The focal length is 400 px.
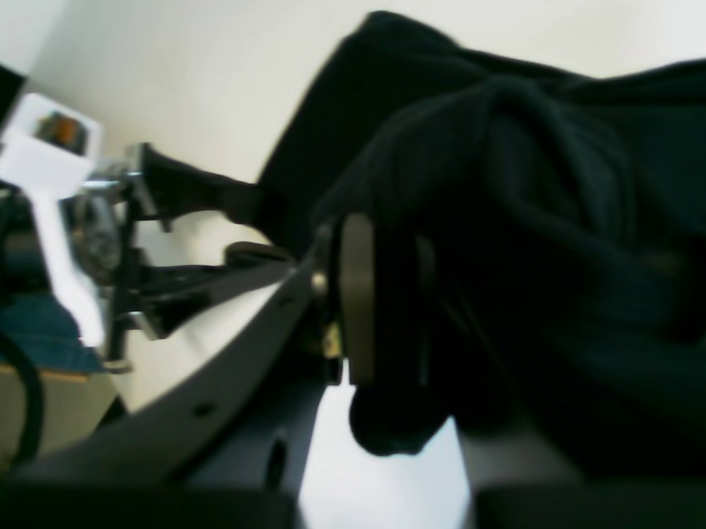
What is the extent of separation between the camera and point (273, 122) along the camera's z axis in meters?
0.297

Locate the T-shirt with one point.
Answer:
[540, 221]

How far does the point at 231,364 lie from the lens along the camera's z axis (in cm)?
6.9

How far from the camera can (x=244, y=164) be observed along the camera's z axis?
307 millimetres

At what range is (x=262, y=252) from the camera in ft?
0.831

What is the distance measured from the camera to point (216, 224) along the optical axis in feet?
1.042

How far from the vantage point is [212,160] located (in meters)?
0.327

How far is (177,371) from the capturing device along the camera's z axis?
1.051ft

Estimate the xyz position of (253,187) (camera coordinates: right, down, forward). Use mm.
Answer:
(-63, -50, 266)

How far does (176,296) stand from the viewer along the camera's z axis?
0.251 metres

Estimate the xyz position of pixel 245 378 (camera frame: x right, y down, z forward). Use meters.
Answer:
(-0.017, 0.018, 0.065)
